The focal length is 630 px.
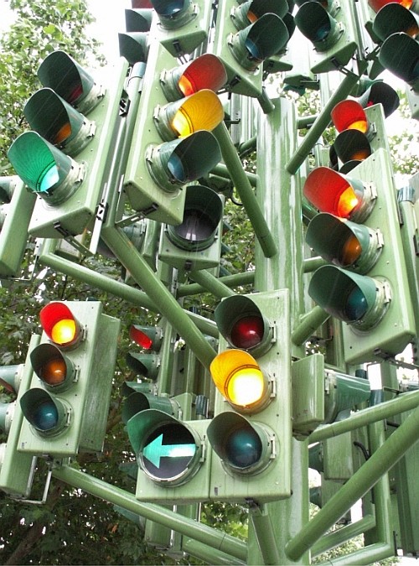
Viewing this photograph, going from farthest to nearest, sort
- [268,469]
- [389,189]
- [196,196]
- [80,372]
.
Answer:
[196,196]
[80,372]
[389,189]
[268,469]

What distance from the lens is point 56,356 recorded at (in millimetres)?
3818

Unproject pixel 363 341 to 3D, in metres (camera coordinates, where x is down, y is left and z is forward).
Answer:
(0.27, -0.71, 2.92)

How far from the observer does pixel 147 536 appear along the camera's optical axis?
449 centimetres

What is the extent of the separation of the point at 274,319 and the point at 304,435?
1.90 ft

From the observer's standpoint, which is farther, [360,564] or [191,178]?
[360,564]

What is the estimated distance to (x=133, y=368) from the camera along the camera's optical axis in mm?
4988

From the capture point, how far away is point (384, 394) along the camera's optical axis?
562cm

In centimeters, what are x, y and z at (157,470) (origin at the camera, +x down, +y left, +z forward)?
(88, 25, 299)

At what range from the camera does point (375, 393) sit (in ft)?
15.9

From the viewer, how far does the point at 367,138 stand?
13.2ft

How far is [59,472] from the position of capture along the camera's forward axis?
411cm

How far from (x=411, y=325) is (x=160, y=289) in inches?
57.4

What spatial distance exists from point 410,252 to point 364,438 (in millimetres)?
2566

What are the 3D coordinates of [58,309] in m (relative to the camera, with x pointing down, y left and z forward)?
(0.17, 0.97, 4.05)

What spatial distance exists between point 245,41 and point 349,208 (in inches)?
67.2

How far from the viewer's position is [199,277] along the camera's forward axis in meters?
4.84

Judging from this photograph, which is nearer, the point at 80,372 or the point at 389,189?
the point at 389,189

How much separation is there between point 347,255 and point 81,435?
209 cm

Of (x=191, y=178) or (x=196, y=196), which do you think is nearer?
(x=191, y=178)

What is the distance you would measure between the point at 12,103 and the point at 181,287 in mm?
5308

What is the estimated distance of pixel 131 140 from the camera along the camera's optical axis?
3.65m

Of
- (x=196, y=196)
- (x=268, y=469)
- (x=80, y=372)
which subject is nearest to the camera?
(x=268, y=469)
